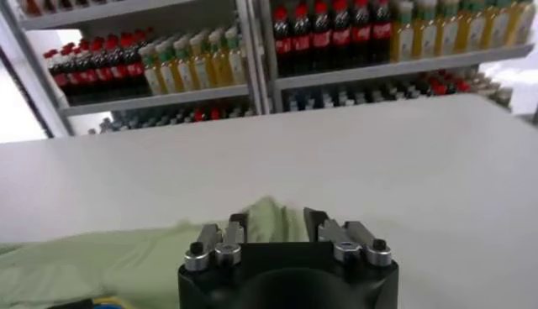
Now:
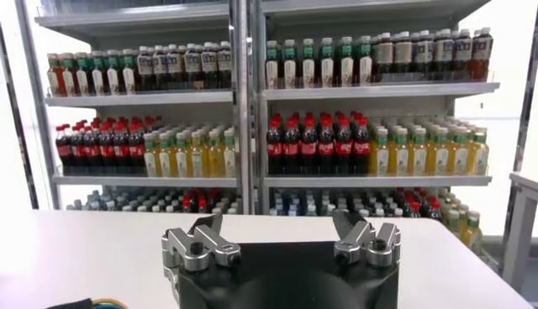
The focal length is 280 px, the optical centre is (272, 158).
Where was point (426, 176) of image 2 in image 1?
[455, 55]
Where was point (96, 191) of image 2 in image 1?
[107, 119]
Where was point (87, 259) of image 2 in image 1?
[115, 176]
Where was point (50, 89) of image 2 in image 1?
[21, 9]
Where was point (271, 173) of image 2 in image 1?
[282, 74]
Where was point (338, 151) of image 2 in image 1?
[355, 38]
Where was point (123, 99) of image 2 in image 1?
[104, 10]
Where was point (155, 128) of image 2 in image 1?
[149, 40]
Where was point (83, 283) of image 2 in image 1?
[117, 198]
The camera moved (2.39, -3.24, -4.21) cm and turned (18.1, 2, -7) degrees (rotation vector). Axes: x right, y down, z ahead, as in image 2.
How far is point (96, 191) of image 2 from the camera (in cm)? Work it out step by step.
Same point in image 1: (107, 119)
Lens distortion: small
Corrected for the turn = (107, 119) rotated by (-18.1, -2, 7) degrees = (95, 187)
Disparity in y = 187 - 191 = -4 px, too small to triangulate
Estimated depth ≈ 147.0 cm
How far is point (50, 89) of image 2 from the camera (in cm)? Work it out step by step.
Same point in image 1: (21, 9)
Lens distortion: small
Corrected for the turn = (21, 9) rotated by (-18.1, -2, 7) degrees = (48, 80)
Disparity in y = 80 - 89 = -9 px, too small to triangulate
Estimated depth ≈ 124.8 cm
